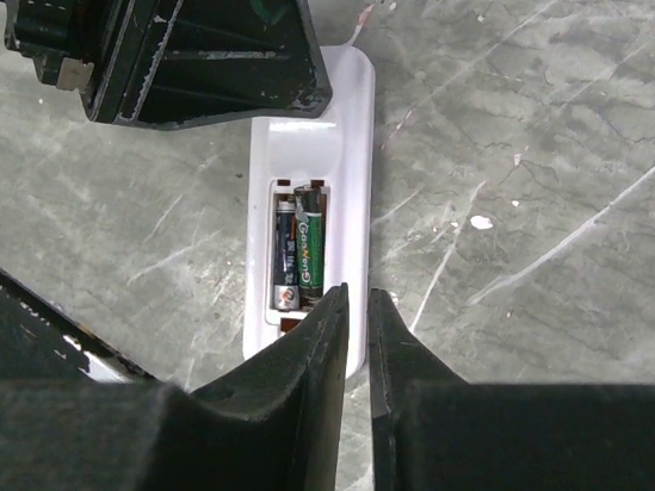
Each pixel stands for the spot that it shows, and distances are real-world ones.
Q1. I'd like to know the distance between the point at column 104, row 143 and the point at column 236, row 48.
A1. A straight line from the point at column 104, row 143 to the point at column 236, row 48 would be 124 mm long.

Q2. What's the z-distance of the point at column 110, row 274 from the camera?
A2. The depth at the point at column 110, row 274 is 250 mm.

Q3. In this picture, how far from the camera is the point at column 452, row 323?
A3. Measured from the camera, the point at column 452, row 323 is 206 mm away.

